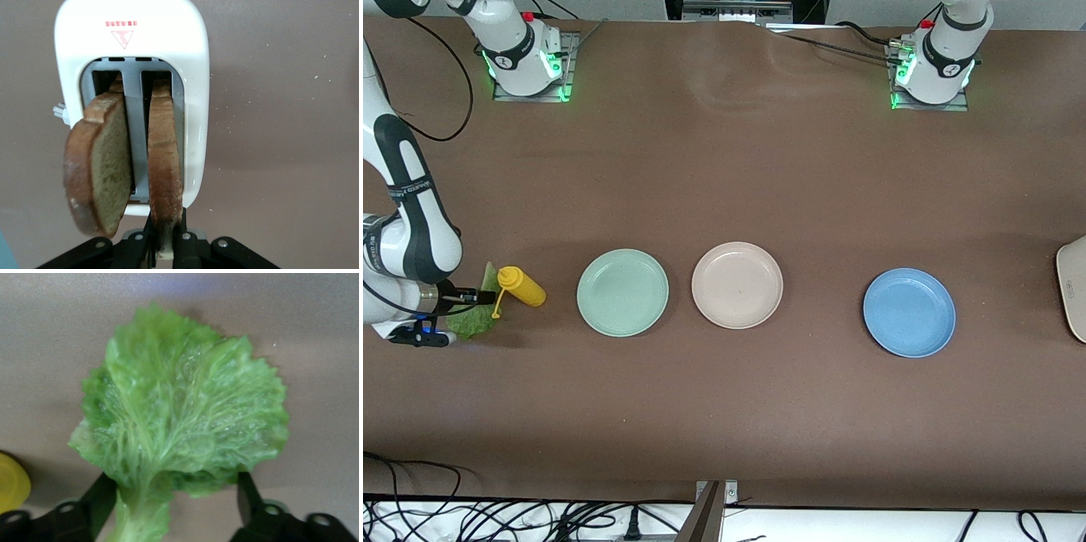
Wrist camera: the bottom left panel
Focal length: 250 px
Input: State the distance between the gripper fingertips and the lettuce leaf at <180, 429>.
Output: The distance from the fingertips to the lettuce leaf at <180, 429> is 6.0 cm.
